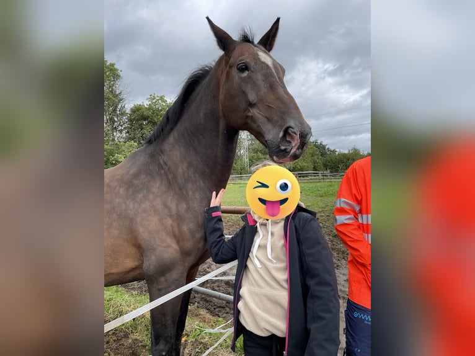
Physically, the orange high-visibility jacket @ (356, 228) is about 0.67m in length.
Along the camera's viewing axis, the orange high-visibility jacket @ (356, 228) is 1.52m out.
